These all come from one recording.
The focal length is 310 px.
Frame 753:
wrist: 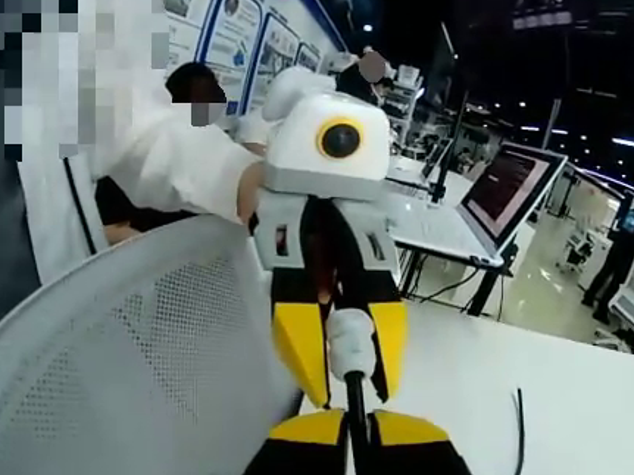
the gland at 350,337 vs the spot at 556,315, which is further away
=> spot at 556,315
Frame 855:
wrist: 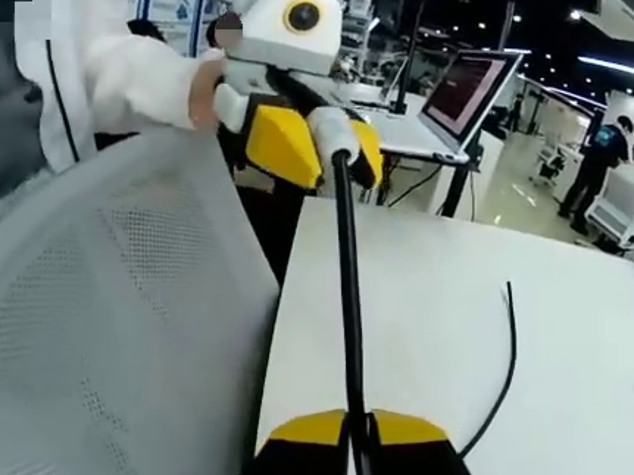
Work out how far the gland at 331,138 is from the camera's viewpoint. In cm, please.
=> 13.2
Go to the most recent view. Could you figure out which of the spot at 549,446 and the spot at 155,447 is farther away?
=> spot at 549,446
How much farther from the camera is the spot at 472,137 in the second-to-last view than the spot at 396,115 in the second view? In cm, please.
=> 387.1
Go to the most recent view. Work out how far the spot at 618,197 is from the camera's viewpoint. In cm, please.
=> 158.6
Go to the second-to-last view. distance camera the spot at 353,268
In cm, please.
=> 15.7
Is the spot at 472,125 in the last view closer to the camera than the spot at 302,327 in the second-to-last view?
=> no
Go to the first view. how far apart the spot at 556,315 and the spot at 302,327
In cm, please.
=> 310.0
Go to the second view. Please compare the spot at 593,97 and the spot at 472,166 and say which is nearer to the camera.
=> spot at 472,166
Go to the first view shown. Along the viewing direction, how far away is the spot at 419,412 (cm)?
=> 34.8
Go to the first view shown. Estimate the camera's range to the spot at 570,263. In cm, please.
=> 329.1
